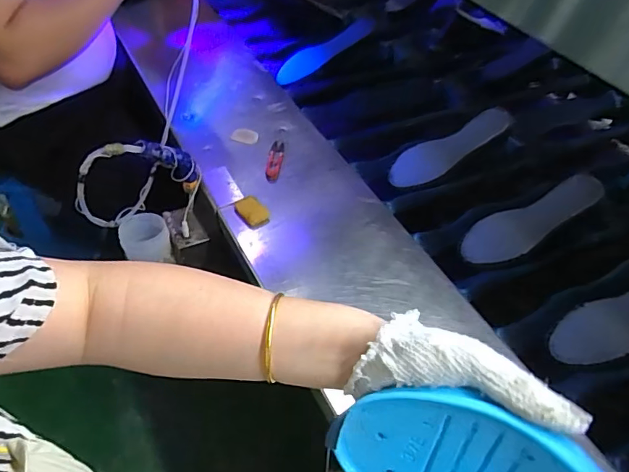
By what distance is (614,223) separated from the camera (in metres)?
0.85

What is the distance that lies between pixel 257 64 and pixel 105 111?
0.35 meters

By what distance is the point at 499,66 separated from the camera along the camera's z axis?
113.1 cm

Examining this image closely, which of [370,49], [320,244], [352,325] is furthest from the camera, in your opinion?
[370,49]

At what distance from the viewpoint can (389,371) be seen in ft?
0.97

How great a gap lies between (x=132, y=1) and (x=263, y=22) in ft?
1.14

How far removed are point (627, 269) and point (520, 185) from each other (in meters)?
0.31

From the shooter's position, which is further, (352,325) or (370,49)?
(370,49)

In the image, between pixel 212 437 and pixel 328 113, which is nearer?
pixel 328 113

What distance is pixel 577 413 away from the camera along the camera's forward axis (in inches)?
10.23

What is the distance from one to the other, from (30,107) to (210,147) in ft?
1.32

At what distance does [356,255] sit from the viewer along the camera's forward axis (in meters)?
0.70

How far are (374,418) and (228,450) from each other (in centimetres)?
103.5

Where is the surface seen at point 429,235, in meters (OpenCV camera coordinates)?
(0.191, -0.001, 0.813)

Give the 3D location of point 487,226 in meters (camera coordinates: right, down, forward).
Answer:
(0.277, -0.014, 0.785)

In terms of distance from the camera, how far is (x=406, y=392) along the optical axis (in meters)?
0.29

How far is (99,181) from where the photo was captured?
798 mm

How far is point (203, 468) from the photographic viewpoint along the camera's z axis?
47.12 inches

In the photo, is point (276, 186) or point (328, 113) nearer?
point (276, 186)

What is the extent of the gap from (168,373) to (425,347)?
0.588 feet

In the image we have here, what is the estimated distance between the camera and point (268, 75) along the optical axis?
3.380 ft

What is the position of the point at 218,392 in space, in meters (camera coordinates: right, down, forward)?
(-0.246, 0.397, 1.226)

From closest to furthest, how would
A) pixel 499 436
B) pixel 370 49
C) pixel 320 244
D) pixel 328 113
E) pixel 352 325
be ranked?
pixel 499 436, pixel 352 325, pixel 320 244, pixel 328 113, pixel 370 49
